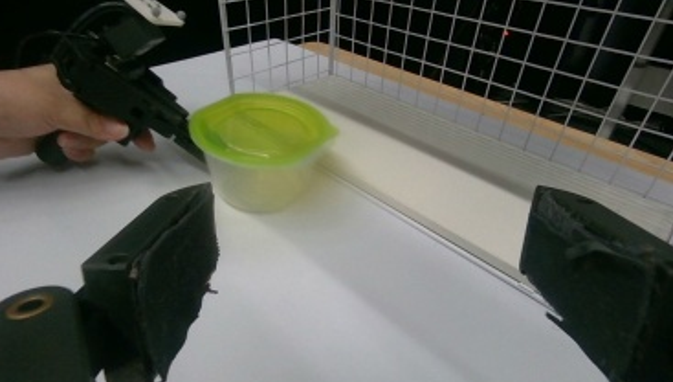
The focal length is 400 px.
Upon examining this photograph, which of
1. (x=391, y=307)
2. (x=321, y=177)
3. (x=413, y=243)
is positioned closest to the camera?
(x=391, y=307)

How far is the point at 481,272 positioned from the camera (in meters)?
0.280

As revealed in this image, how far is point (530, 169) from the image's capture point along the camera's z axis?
361 millimetres

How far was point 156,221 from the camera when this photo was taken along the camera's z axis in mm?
76

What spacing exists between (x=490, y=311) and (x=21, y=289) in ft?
0.981

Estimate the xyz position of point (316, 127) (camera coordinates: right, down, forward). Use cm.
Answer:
(-1.7, -5.3, 33.3)

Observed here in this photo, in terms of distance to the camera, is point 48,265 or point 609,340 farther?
point 48,265

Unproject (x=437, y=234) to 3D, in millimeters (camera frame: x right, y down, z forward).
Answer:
(76, 33, 303)

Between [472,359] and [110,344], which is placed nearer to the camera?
[110,344]

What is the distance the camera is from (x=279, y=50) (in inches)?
25.89

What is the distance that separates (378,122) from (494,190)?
14.4cm

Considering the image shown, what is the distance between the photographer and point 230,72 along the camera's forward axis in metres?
0.418

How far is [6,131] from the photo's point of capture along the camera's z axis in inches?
11.62

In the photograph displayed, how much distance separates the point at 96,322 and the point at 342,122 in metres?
0.372

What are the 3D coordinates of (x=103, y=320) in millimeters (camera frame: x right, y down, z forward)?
(-38, 21, 64)

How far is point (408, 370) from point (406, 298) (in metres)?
0.049

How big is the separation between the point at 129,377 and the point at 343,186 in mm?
292

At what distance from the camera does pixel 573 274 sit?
0.257 feet

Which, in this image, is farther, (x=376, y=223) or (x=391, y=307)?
(x=376, y=223)

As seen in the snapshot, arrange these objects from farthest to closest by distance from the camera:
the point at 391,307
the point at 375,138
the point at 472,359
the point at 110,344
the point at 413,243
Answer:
1. the point at 375,138
2. the point at 413,243
3. the point at 391,307
4. the point at 472,359
5. the point at 110,344

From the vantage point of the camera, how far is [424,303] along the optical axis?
0.256 meters

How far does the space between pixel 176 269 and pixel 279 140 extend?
276 mm

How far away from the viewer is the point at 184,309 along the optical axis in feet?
0.256
